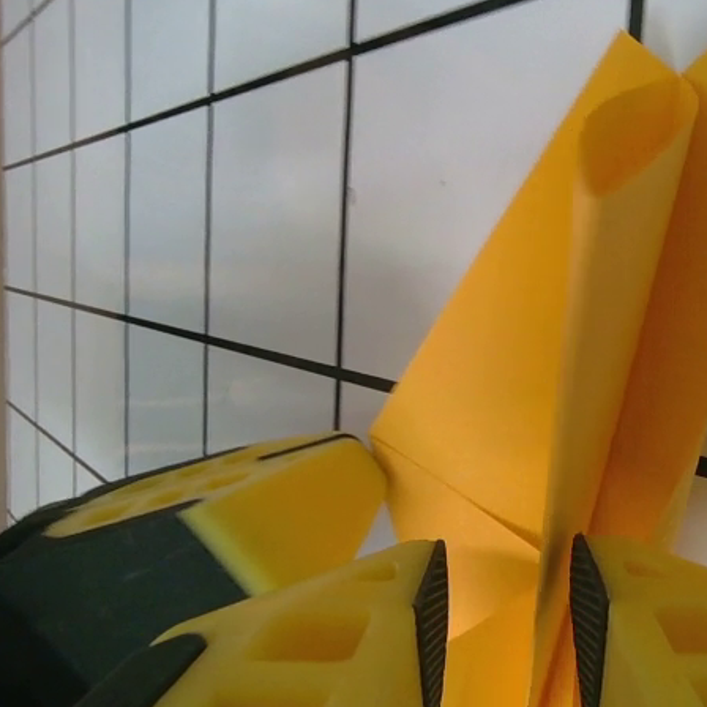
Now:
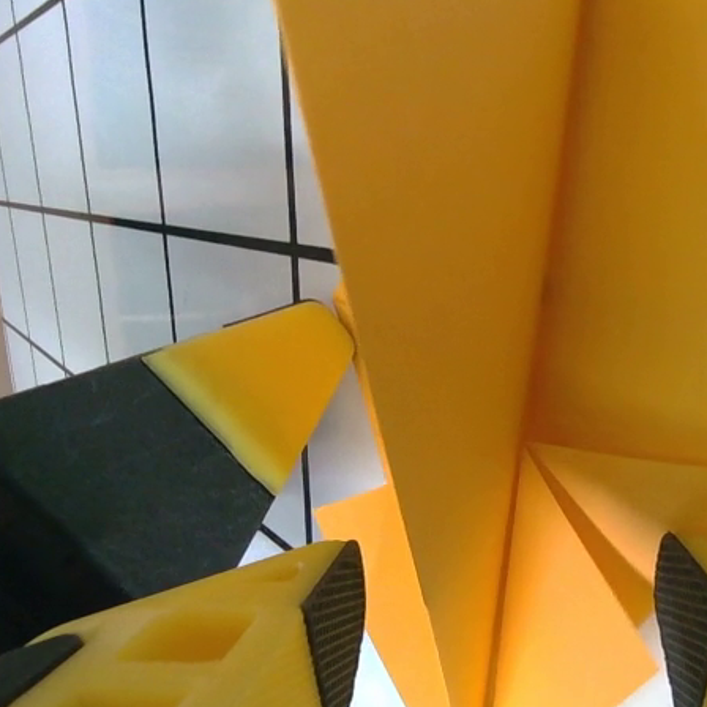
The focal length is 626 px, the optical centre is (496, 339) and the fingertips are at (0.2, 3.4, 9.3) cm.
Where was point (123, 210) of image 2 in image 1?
[164, 313]
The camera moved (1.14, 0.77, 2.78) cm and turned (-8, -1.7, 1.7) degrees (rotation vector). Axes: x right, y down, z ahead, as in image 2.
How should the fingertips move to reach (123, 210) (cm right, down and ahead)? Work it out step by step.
Same point in image 1: (164, 313)
Lens distortion: small
With the camera's turn undone = (164, 313) rotated by (8, 1.7, -1.7) degrees = (181, 235)
Disparity in x = 181 - 123 = 58 px
Pixels from centre = 181 - 496 = -315 px
Depth = (focal length * move right - pixels from centre * move ahead) / disparity = (626 * 1.14 - (-315) * 2.78) / 58 = (713.64 - (-875.7)) / 58 = 1589.34 / 58 = 27.4 cm
Right of the camera ≈ -16.5 cm
Down from the camera ≈ -5.7 cm
From the fingertips = (right, down, depth) - fingertips = (-16.5, -5.7, 27.4) - (0.2, 3.4, 9.3) = (-16.7, -9.1, 18.1) cm
Between the fingers? no
